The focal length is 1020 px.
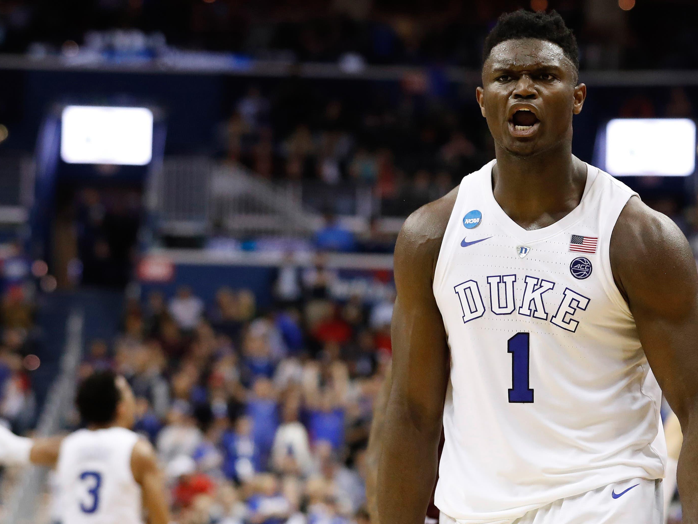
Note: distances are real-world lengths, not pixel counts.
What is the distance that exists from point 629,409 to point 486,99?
97 centimetres

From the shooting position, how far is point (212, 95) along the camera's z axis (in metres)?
21.9

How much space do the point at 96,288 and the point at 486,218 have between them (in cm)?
1892

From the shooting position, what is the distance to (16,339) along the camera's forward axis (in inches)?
589

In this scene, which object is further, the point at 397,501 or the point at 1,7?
the point at 1,7

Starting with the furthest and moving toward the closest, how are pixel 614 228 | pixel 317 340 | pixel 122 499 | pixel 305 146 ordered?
pixel 305 146
pixel 317 340
pixel 122 499
pixel 614 228

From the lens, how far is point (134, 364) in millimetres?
13709

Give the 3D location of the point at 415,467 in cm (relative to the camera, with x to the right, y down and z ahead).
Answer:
(20, 63, 312)

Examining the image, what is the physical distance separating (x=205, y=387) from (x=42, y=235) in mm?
8390

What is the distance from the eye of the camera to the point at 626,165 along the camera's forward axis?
21426 mm

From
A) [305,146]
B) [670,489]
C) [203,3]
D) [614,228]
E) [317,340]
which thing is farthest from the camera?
[203,3]

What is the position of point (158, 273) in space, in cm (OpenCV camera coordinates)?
(-322, 20, 1722)

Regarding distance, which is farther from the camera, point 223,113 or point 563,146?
point 223,113

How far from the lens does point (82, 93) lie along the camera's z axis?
2123 cm

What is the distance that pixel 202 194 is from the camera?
1818 centimetres

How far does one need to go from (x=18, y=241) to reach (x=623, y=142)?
1227cm

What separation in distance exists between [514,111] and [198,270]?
14714 millimetres

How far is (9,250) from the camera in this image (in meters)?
17.2

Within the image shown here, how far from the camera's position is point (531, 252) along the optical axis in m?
2.90

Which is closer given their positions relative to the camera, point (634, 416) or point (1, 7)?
point (634, 416)

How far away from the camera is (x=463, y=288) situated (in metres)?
2.93

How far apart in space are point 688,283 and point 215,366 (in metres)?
11.5

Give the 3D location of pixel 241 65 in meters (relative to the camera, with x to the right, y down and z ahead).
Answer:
(-2.29, -4.17, 21.63)
